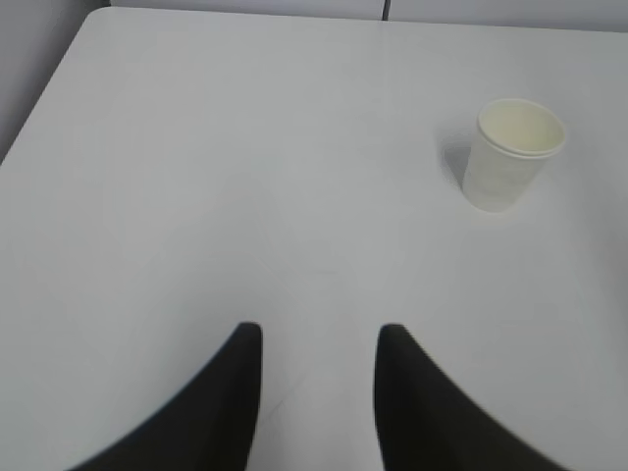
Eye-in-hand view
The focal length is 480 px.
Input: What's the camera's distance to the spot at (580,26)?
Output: 688 mm
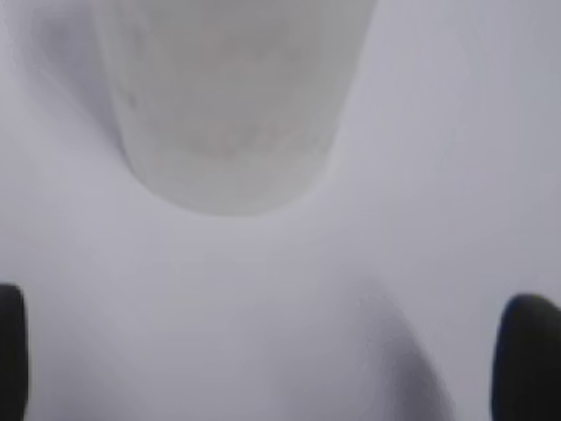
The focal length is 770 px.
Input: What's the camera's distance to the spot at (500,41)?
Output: 225 mm
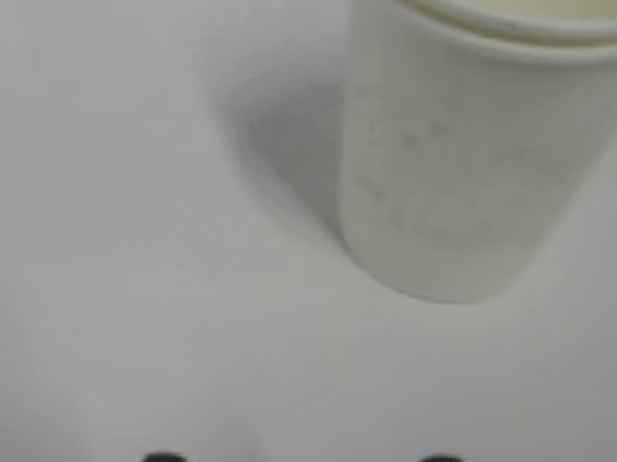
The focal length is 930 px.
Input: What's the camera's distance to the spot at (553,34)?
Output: 154 mm
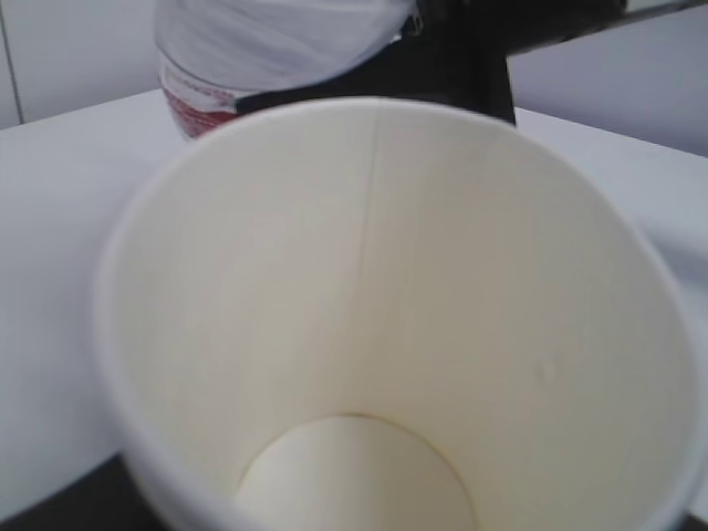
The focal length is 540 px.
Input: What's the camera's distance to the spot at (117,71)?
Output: 466 mm
